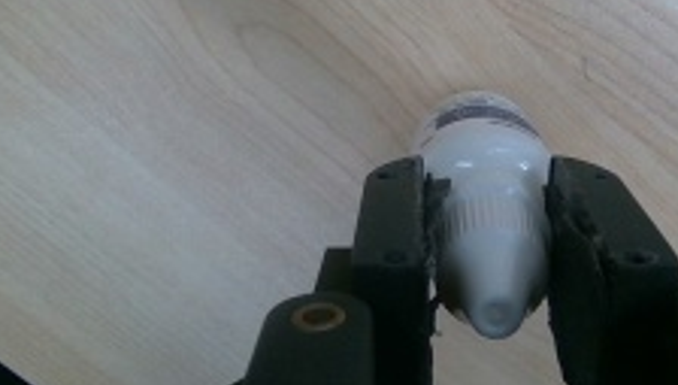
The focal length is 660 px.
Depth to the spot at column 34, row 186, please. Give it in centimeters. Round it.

roughly 19 centimeters

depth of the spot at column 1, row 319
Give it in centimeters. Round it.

roughly 21 centimeters

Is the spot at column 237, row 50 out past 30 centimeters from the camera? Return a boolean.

false

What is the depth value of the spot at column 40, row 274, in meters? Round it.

roughly 0.20 meters

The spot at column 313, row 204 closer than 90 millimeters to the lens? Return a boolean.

false

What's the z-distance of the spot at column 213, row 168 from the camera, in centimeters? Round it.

roughly 18 centimeters

